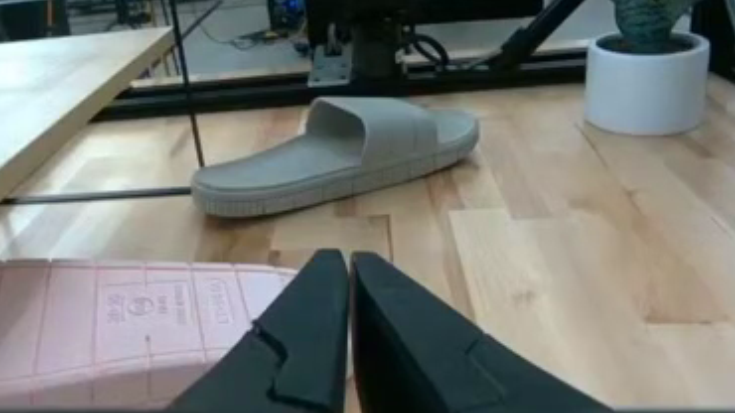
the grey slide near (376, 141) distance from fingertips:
41.6 centimeters
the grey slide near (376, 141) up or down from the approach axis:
down
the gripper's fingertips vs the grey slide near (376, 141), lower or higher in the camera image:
lower
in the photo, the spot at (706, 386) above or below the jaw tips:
below
